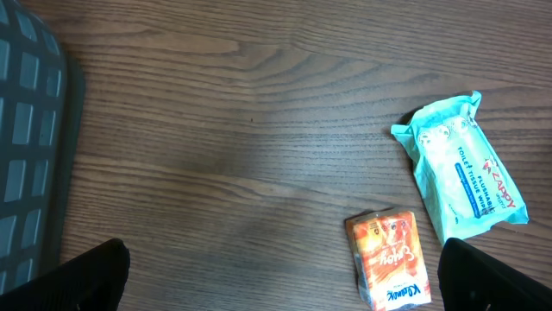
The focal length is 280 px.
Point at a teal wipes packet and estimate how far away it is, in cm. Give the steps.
Location: (467, 186)
Endpoints: (432, 104), (484, 232)
Apparent span = √((484 - 432)² + (232 - 104)²) = 138 px
Real span ≈ 11.5 cm
Distance = focal length · real span / apparent span = 280 · 11.5 / 138 = 23.3 cm
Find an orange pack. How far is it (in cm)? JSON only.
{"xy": [382, 231], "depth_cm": 22.3}
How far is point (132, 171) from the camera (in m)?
0.25
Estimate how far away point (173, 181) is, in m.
0.25
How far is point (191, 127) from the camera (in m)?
0.25
